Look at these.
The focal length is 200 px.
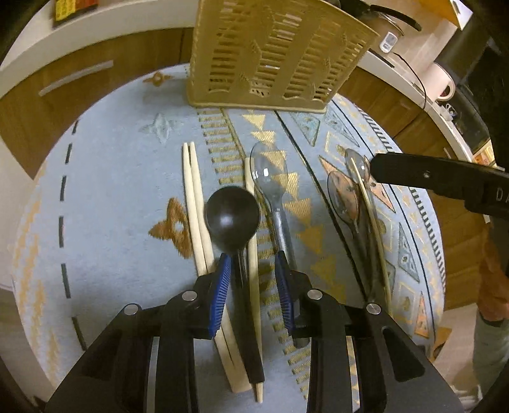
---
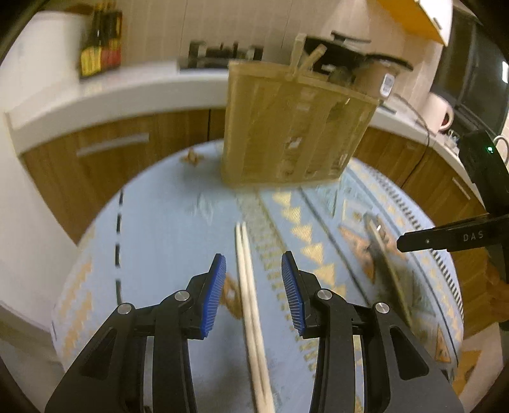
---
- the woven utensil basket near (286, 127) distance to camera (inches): 7.5
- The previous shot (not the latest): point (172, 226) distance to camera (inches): 5.0
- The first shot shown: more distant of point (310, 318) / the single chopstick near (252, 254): single chopstick near (252, 254)
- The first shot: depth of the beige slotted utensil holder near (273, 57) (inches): 5.6
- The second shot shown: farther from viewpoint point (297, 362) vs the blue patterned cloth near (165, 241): blue patterned cloth near (165, 241)
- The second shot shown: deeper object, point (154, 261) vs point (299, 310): point (154, 261)
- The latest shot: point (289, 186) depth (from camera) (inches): 10.2
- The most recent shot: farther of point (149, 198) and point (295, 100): point (149, 198)
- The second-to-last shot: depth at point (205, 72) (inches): 5.7
